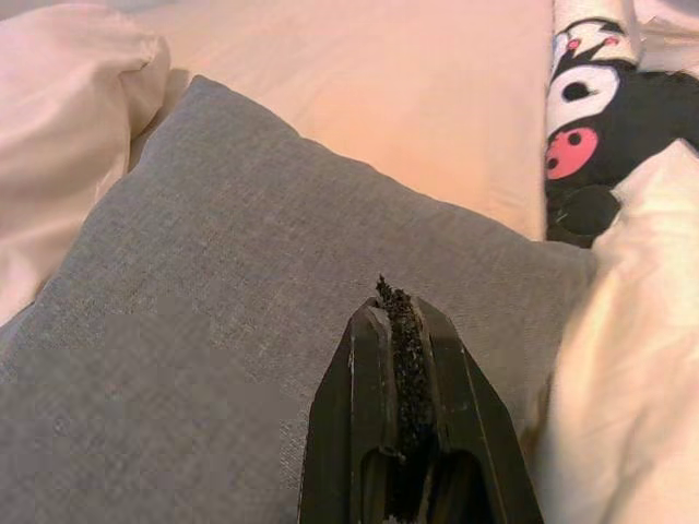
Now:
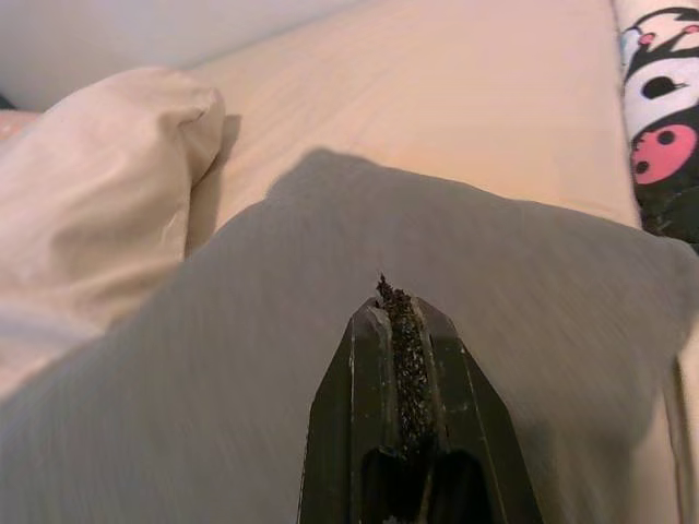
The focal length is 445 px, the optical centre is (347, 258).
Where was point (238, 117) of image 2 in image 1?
[184, 71]
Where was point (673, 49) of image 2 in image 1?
[593, 58]
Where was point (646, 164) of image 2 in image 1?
[556, 161]
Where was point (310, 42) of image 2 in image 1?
out of view
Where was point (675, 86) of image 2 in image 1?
[589, 93]
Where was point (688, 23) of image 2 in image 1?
[608, 35]
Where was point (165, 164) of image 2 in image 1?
[101, 116]
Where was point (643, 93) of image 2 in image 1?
[563, 95]
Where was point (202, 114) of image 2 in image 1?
[146, 64]
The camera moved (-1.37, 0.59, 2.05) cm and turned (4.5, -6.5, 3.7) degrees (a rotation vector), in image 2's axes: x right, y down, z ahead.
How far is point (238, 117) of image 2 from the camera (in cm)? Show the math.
Same point in image 1: (184, 71)
Lens distortion: small
Without the rotation = (184, 71) rotated by (-4.5, 6.5, -3.7) degrees = (233, 125)
Disparity in y = 125 - 117 = 8 px, too small to triangulate
Depth ~ 64.8 cm
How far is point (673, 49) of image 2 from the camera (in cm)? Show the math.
Same point in image 1: (593, 58)
Lens distortion: small
Without the rotation = (593, 58) rotated by (-4.5, 6.5, -3.7) degrees = (640, 69)
Disparity in x = 640 - 673 = -33 px
Pixels from centre = 640 - 347 = 293 px
Depth = (focal length * move right - pixels from centre * move ahead) / disparity = (445 * (-1.37) - 293 * 2.05) / (-33) = (-609.65 - 600.65) / (-33) = -1210.3 / (-33) = 36.7 cm
